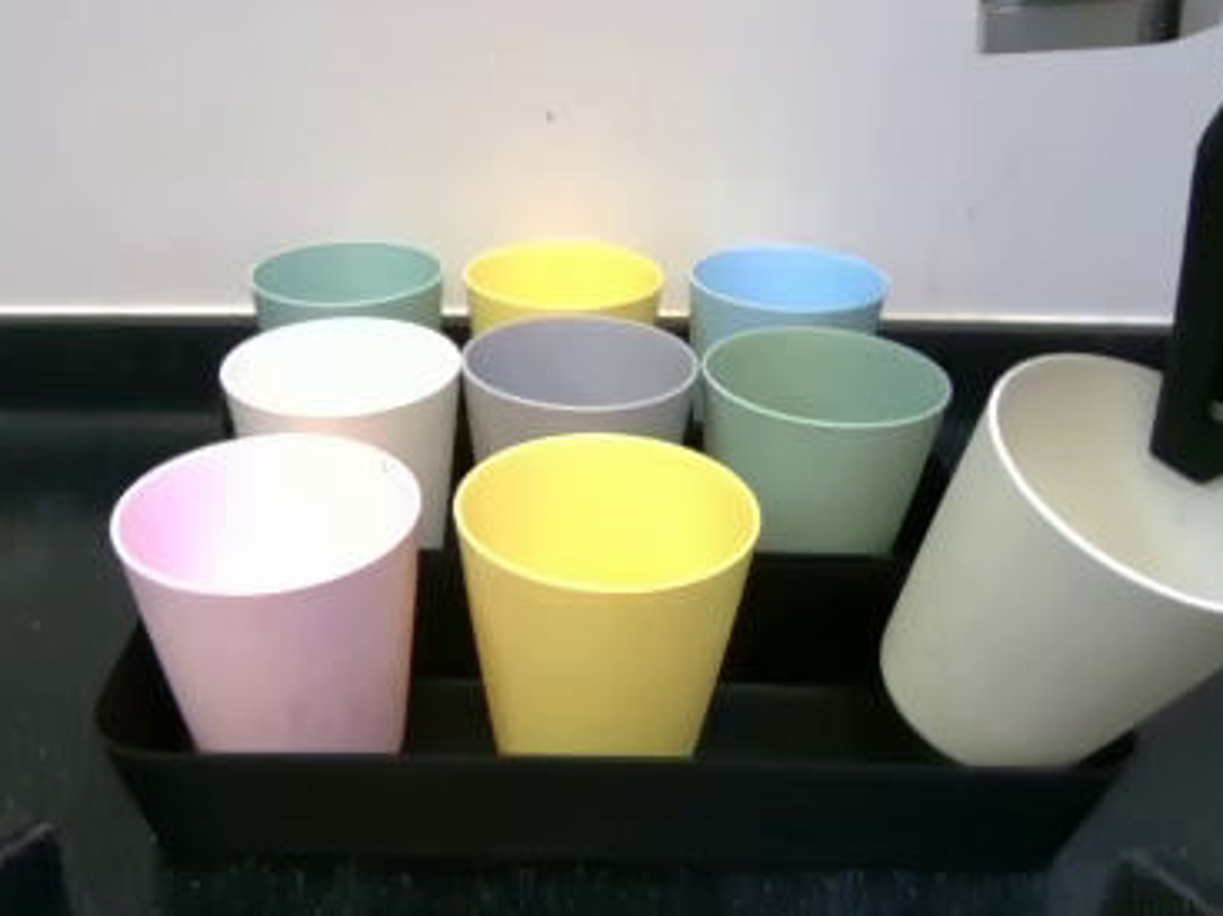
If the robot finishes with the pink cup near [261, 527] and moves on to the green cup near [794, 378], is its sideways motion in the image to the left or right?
right
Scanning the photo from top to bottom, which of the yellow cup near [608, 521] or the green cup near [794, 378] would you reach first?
the green cup
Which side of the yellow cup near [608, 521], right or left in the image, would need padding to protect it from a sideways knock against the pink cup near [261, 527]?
left
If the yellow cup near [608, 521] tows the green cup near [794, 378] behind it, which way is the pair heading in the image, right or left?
left
